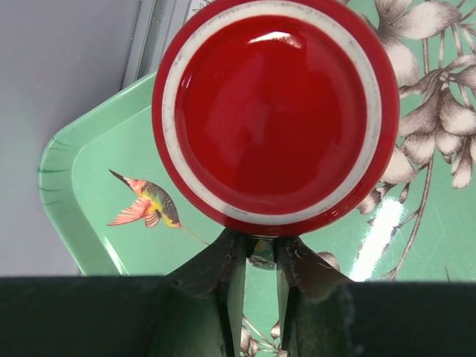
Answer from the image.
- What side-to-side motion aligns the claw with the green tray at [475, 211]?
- Probably 12.0 cm right.
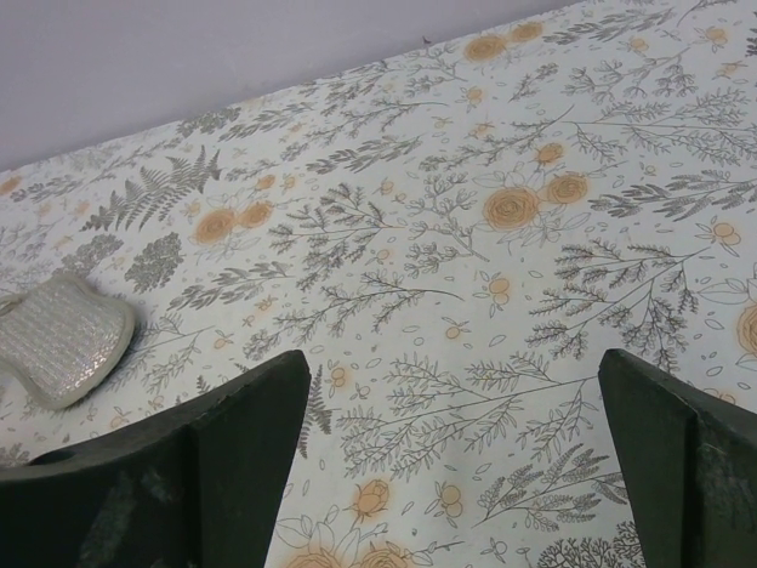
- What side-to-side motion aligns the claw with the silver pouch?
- Probably 30.8 cm left.
